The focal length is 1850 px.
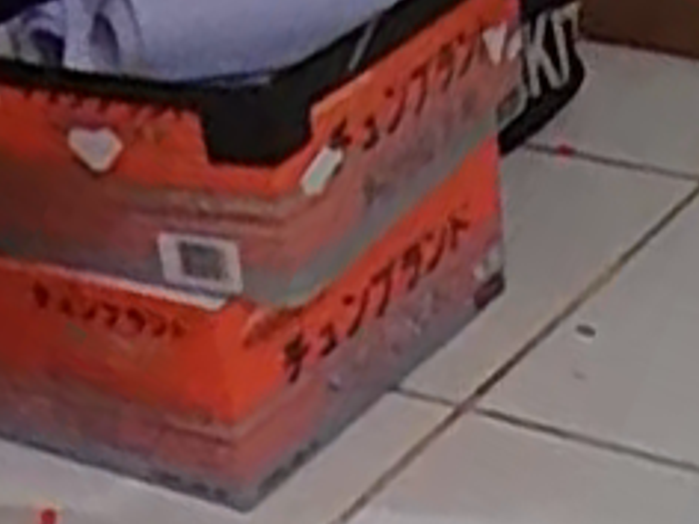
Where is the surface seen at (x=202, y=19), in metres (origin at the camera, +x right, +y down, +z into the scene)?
(-0.071, -0.120, 0.942)

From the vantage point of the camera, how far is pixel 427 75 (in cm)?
92.6

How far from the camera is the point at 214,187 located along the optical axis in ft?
2.694

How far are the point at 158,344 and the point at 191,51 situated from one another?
0.150 metres

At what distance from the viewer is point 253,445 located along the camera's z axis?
88.6 centimetres

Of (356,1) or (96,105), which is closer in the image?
(96,105)

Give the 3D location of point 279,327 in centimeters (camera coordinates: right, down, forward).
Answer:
(-3.2, 3.0, 86.3)

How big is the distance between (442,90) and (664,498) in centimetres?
23.6

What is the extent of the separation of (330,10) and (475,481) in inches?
9.71

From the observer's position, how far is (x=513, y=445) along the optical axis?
924mm

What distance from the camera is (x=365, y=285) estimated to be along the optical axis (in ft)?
3.038

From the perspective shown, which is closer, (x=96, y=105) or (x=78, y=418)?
(x=96, y=105)

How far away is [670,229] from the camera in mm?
1179

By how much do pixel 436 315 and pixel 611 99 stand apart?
0.424 m

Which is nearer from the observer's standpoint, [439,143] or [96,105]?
[96,105]

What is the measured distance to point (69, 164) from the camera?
2.802ft

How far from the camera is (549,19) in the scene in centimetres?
123.4

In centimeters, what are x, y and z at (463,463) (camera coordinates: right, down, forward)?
(5.6, 10.0, 91.3)

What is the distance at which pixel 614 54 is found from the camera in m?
1.408

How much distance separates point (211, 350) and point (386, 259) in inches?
5.04

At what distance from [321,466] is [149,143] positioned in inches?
7.88
